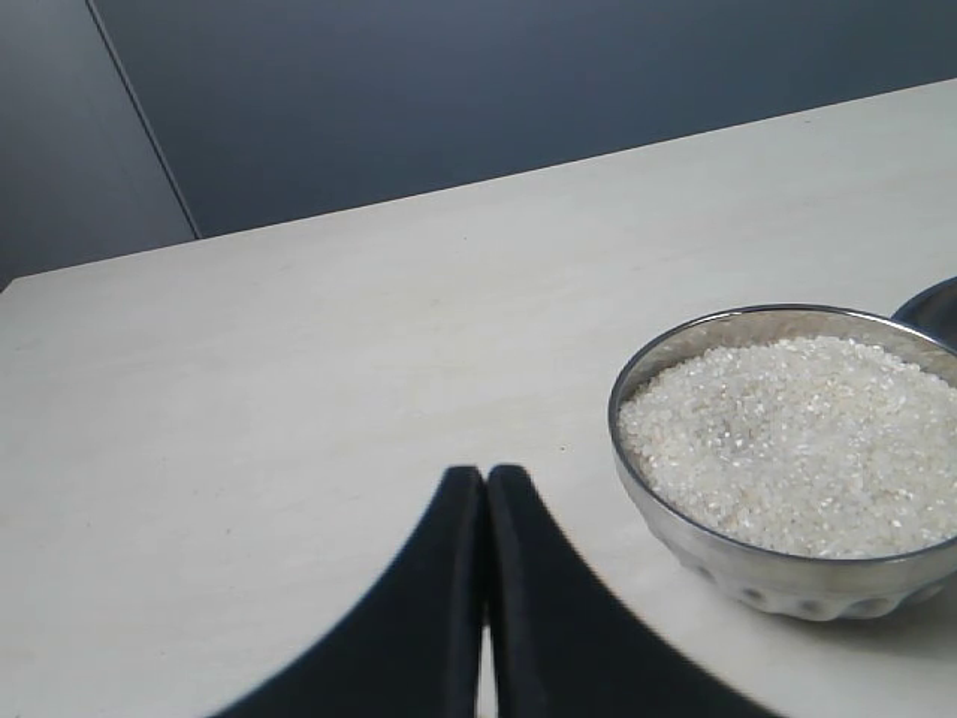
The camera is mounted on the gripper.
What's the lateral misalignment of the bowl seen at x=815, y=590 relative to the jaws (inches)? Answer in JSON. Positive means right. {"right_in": 4.0}
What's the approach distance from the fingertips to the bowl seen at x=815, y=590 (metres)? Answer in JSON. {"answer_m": 0.084}
